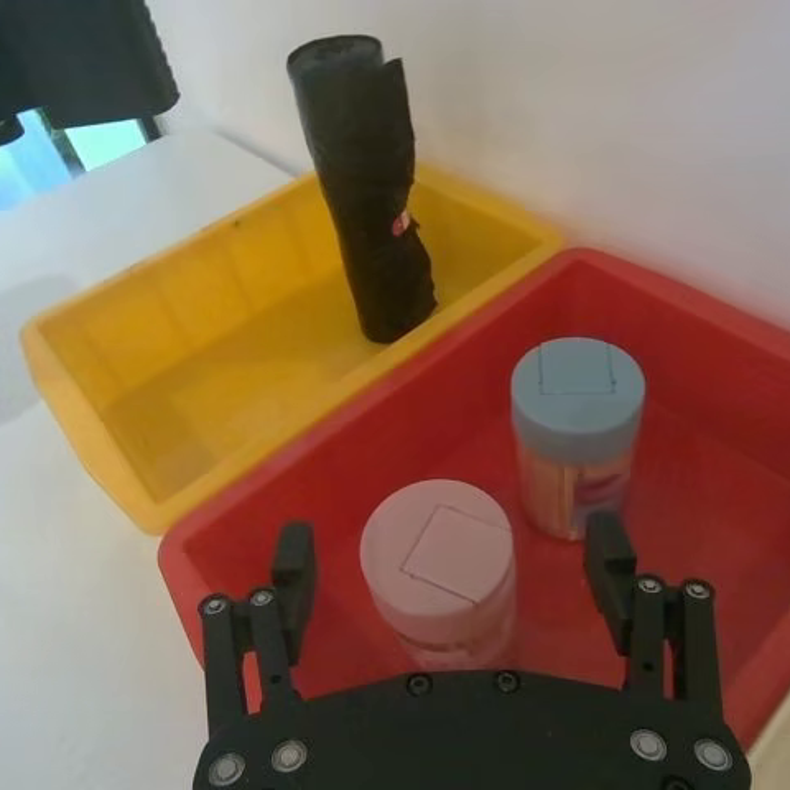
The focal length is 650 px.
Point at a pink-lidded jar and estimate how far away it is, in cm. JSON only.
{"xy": [436, 565], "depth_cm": 20.3}
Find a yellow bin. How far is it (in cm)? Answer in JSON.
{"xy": [142, 387], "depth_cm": 39.7}
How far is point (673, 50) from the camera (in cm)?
25.7
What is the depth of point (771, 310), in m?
0.29
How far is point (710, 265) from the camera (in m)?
0.30
